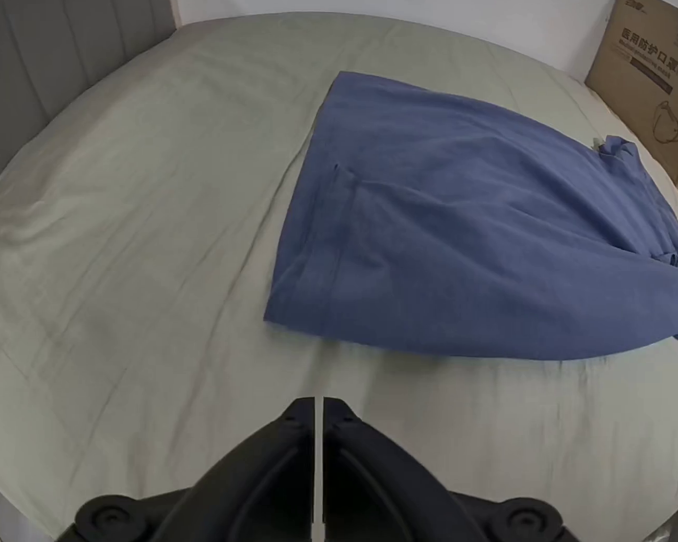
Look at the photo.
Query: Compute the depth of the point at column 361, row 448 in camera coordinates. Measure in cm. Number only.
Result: 7
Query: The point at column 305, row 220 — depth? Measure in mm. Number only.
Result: 216
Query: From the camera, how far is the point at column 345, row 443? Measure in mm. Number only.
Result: 74
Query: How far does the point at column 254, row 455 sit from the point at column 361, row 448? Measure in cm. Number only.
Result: 3
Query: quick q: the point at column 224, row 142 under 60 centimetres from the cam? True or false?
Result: True.
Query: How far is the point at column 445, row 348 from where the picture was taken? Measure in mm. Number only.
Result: 168
